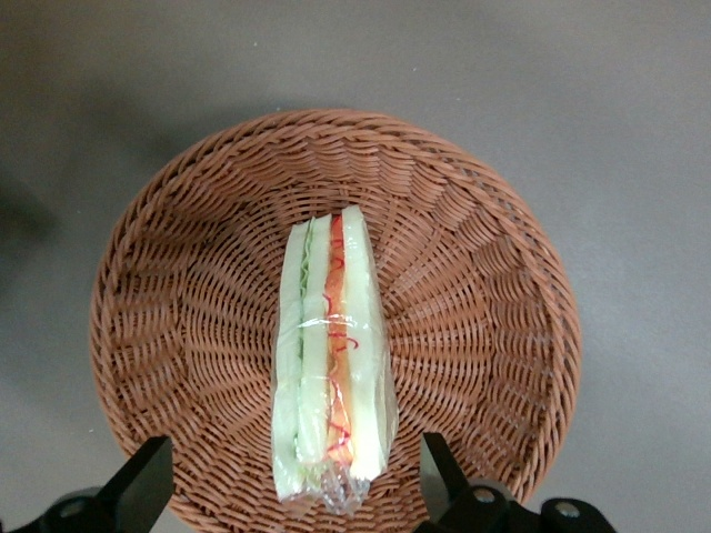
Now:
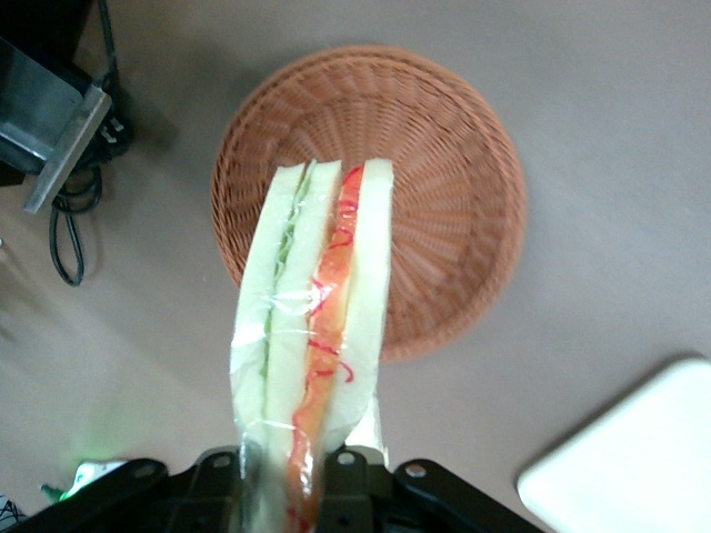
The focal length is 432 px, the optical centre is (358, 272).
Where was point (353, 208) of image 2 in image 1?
moved
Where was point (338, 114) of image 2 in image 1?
[290, 204]
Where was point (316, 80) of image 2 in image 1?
[258, 156]
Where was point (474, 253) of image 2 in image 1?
[494, 410]
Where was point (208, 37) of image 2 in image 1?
[103, 89]
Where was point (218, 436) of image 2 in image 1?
out of view
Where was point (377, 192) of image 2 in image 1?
moved
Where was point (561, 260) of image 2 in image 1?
[613, 412]
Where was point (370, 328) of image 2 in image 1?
moved
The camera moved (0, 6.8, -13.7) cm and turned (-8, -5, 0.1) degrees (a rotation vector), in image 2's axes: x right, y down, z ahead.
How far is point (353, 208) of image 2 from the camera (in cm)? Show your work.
Match in image 1: it moved, so can't triangulate
Depth ≈ 15.8 cm
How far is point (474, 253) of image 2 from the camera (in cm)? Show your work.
Match in image 1: (494, 410)
Lens distortion: small
Corrected for the turn = (494, 410) rotated by (8, 5, -0.1) degrees = (531, 349)
Disparity in y = 349 - 253 = 96 px
Pixels from centre = 349 - 272 = 77 px
Depth = (focal length × move down - pixels from centre × move ahead) / disparity = (432 × 6.8 - 77 × (-13.7)) / 96 = (2937.6 - (-1054.9)) / 96 = 3992.5 / 96 = 41.6 cm
